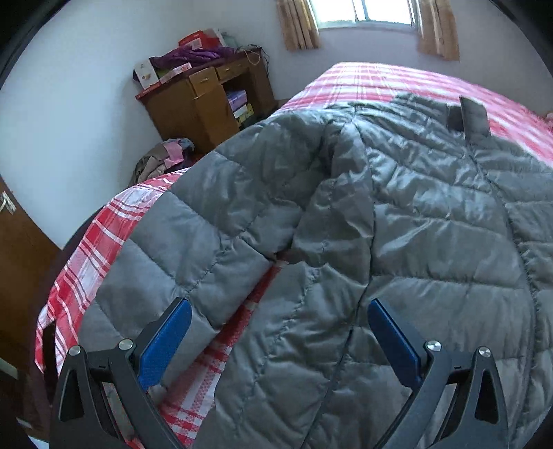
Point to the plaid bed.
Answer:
(86, 249)

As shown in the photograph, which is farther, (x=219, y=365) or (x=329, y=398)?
(x=219, y=365)

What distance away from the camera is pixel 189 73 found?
919 millimetres

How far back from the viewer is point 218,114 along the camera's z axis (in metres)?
1.267

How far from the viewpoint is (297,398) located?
0.089 metres

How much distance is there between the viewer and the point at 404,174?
16.2 cm

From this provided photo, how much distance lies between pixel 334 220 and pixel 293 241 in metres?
0.036

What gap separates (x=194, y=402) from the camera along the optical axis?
11.2cm

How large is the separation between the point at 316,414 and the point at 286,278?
0.091m

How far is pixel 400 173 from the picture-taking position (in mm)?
161

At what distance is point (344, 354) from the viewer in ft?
0.341

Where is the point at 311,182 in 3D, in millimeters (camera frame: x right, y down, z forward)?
(31, -52, 190)

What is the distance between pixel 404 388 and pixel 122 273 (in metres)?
0.223

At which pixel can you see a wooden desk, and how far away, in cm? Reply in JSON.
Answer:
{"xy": [203, 97], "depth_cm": 109.6}

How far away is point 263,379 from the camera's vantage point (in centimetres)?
9.5

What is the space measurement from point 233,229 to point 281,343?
4.13 inches

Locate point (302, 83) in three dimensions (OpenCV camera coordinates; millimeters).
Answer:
(228, -1493, 1638)

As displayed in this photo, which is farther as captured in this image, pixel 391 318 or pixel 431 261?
pixel 431 261

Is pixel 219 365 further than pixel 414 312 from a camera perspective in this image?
Yes
